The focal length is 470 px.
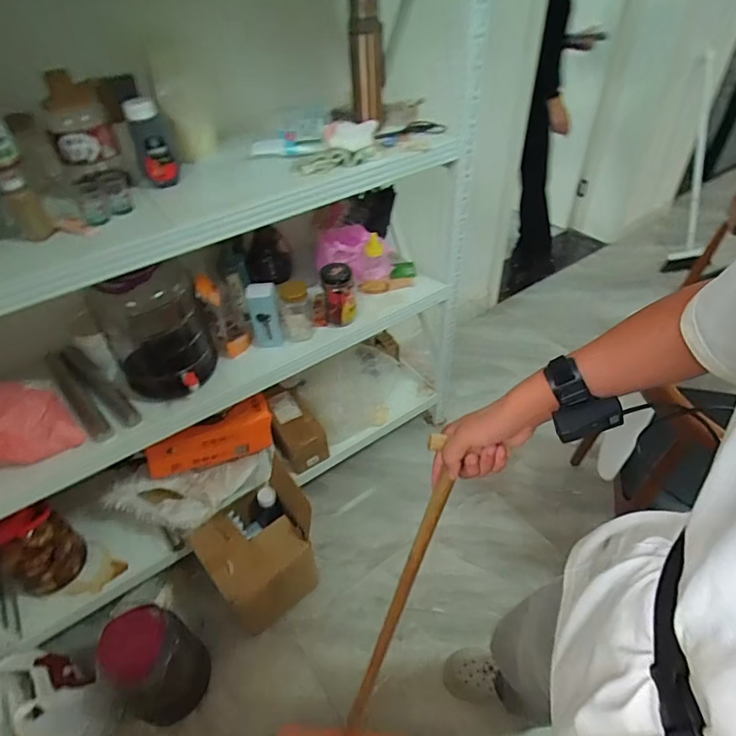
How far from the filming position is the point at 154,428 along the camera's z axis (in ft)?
3.446

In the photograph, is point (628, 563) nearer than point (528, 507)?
Yes

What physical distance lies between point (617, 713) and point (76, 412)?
110.3 centimetres

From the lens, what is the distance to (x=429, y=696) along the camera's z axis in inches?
48.76

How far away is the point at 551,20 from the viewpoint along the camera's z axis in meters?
2.083

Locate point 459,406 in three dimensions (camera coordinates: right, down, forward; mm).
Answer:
(399, 167, 2079)

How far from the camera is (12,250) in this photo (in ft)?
2.516

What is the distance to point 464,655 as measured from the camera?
1268mm

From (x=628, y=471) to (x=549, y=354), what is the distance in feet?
3.699

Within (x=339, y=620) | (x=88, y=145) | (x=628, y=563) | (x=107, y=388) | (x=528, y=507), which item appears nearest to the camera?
(x=628, y=563)

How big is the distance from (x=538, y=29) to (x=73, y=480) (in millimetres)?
2294

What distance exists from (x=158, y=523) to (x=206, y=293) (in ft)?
2.160

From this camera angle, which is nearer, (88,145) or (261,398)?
(88,145)

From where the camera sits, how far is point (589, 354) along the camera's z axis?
0.525 meters

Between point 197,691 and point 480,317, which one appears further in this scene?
point 480,317

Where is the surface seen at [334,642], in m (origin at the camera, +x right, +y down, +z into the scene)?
(-0.091, 0.749, 1.296)

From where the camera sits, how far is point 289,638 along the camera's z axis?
1.349 meters

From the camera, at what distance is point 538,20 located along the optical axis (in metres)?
1.917

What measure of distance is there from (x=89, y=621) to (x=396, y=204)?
1.490 metres

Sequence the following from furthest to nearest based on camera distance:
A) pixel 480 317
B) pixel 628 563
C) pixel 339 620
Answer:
pixel 480 317 → pixel 339 620 → pixel 628 563

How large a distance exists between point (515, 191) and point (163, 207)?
2.261 meters

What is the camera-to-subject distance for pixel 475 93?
44.26 inches

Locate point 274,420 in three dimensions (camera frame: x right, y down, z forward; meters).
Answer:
(-0.282, 0.158, 1.432)
